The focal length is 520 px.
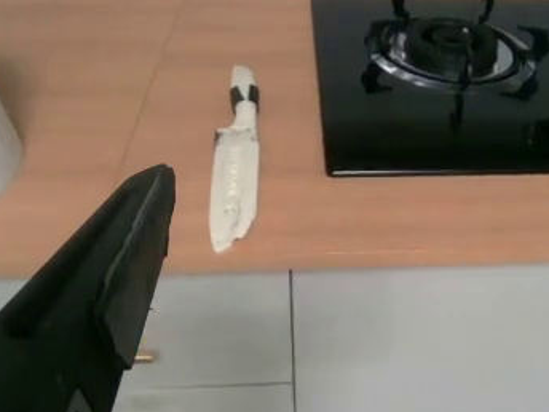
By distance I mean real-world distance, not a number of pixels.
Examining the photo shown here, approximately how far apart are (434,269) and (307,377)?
0.722 feet

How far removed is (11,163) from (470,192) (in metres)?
0.410

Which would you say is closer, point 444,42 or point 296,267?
point 296,267

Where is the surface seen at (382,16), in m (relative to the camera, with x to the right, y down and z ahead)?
(0.142, -0.248, 0.662)

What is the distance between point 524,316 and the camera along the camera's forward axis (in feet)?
1.595

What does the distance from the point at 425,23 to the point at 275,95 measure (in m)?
0.240

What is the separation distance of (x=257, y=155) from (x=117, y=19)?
325 millimetres

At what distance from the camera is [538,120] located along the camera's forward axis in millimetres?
519

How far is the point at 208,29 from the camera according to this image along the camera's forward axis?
648 millimetres

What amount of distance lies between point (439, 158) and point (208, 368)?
0.332 m

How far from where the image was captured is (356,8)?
0.677m

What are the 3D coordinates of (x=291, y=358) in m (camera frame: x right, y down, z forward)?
(0.019, 0.161, 0.555)

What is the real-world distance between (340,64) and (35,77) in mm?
331

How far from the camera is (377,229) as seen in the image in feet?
1.432

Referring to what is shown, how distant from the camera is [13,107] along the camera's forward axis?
21.70 inches

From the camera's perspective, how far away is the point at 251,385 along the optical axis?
1.983 feet

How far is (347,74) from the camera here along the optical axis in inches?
22.63

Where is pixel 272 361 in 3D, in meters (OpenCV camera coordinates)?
(-0.001, 0.165, 0.560)

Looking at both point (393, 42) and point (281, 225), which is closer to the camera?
point (281, 225)

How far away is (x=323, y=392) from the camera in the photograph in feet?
1.995
